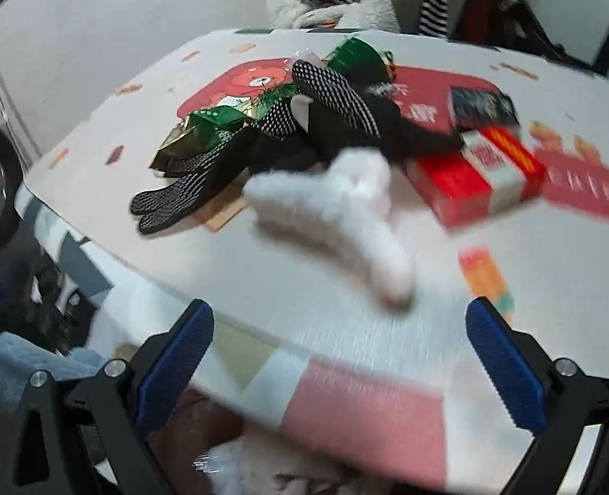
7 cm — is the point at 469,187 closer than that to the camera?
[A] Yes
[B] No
[B]
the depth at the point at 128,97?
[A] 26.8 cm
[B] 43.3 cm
[B]
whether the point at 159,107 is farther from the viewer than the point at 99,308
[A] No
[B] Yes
[B]
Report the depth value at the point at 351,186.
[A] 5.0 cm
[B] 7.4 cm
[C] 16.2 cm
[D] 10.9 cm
[C]
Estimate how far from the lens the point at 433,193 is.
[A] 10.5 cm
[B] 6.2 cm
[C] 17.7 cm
[C]
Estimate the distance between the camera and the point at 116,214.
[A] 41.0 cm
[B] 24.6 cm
[B]
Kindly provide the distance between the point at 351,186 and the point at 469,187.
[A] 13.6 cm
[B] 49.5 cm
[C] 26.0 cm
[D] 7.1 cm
[D]
